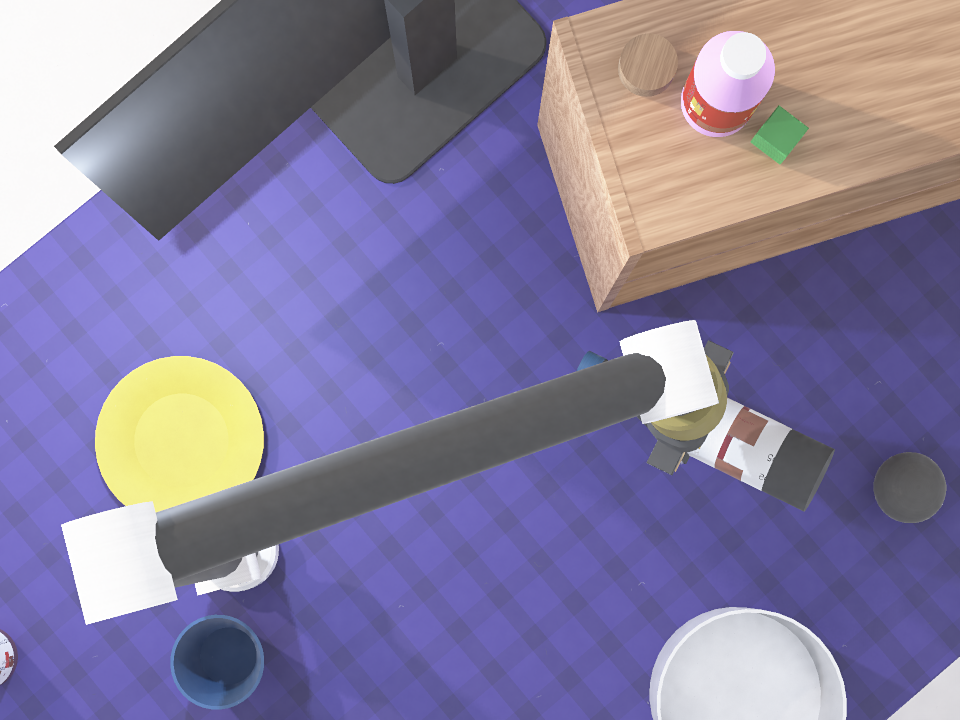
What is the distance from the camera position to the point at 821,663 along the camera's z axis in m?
1.65

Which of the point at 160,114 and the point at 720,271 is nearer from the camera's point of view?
the point at 160,114

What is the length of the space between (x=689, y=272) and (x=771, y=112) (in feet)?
1.18

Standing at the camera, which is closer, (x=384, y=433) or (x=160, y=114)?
(x=160, y=114)

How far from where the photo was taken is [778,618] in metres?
1.63

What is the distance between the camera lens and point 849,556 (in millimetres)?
1702

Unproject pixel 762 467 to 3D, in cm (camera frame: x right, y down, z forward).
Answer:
(24.1, 9.2, 152.0)

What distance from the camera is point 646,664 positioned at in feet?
5.55

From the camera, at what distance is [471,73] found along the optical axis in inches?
68.27

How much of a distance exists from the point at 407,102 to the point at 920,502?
2.021ft

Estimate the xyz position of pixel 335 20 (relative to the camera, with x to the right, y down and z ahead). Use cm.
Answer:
(-11.6, -27.2, 142.9)

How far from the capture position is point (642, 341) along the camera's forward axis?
1296mm

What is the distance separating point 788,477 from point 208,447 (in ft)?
1.82

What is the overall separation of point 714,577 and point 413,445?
59.3 centimetres

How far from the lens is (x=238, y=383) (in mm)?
1701

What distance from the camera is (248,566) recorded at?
1561mm

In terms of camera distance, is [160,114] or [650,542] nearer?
[160,114]
